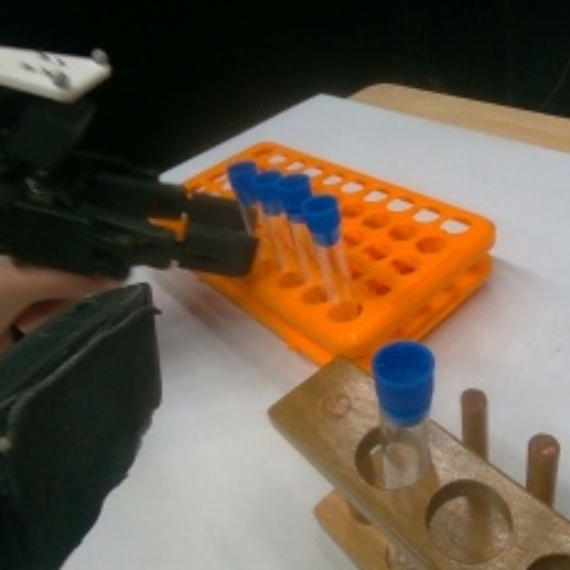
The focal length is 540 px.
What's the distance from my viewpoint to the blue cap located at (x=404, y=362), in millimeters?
142 millimeters
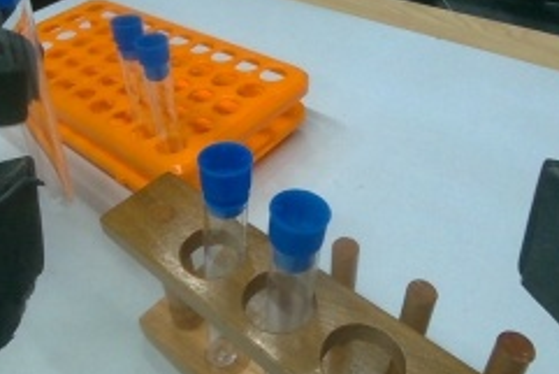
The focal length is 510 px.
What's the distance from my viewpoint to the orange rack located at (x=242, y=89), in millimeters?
322 millimeters
